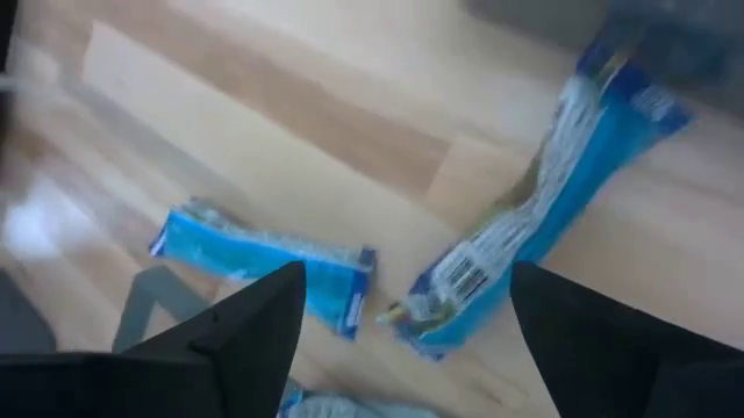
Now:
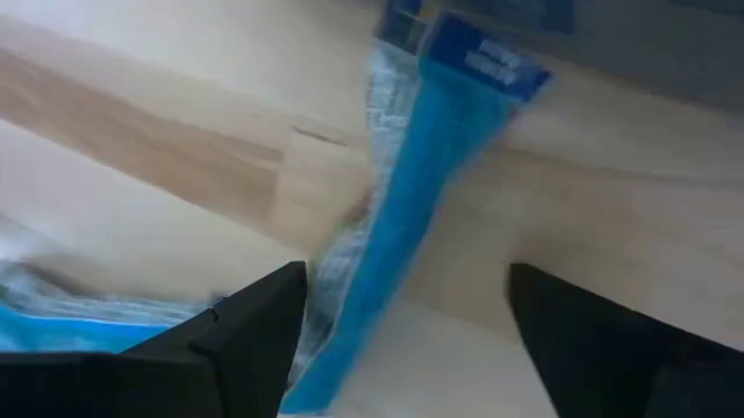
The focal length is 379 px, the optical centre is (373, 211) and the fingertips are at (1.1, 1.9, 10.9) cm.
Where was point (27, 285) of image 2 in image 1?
[215, 215]
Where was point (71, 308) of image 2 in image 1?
[250, 236]
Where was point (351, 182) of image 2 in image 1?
[501, 177]
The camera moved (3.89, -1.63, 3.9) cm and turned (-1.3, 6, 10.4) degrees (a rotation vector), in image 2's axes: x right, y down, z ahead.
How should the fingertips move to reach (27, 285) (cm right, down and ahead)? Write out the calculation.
In image 1: (215, 215)
Lens distortion: small
Corrected for the turn = (215, 215) rotated by (1.3, -6, -10.4) degrees = (169, 240)
Parallax in x = 169 - 27 = 142 px
Pixels from centre = 169 - 373 = -204 px
Depth = (focal length * move right - pixels from centre * move ahead) / parallax = (379 * 3.89 - (-204) * 3.9) / 142 = (1474.31 - (-795.6)) / 142 = 2269.91 / 142 = 16.0 cm
Right of the camera ≈ -14.8 cm
Down from the camera ≈ 3.1 cm
Offset = (right, down, depth) - fingertips = (-14.8, 3.1, 16.0) - (1.1, 1.9, 10.9) = (-15.9, 1.2, 5.1) cm
Between the fingers? no
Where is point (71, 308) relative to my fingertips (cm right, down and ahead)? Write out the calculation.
In image 1: (250, 236)
Lens distortion: small
Corrected for the turn = (250, 236) rotated by (1.3, -6, -10.4) degrees = (211, 255)
Parallax in x = 211 - 71 = 140 px
Pixels from centre = 211 - 373 = -162 px
Depth = (focal length * move right - pixels from centre * move ahead) / parallax = (379 * 3.89 - (-162) * 3.9) / 140 = (1474.31 - (-631.8)) / 140 = 2106.11 / 140 = 15.0 cm
Right of the camera ≈ -12.1 cm
Down from the camera ≈ 3.9 cm
Offset = (right, down, depth) - fingertips = (-12.1, 3.9, 15.0) - (1.1, 1.9, 10.9) = (-13.2, 2.0, 4.1) cm
Between the fingers? no
